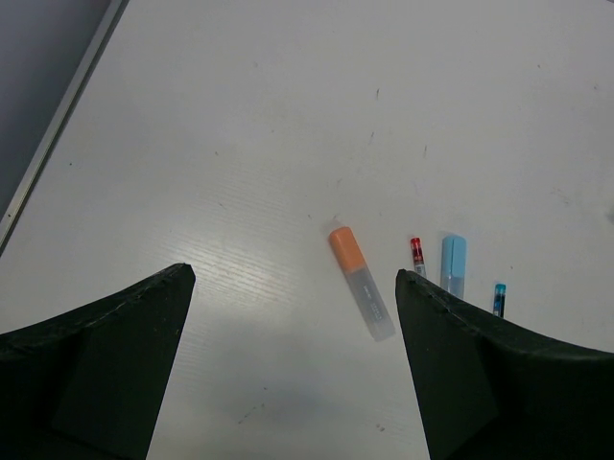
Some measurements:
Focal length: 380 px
the orange marker at (350, 259) approach-axis distance ahead of gripper = 13 centimetres.
measured depth of the blue pen at (500, 289) = 40 centimetres.
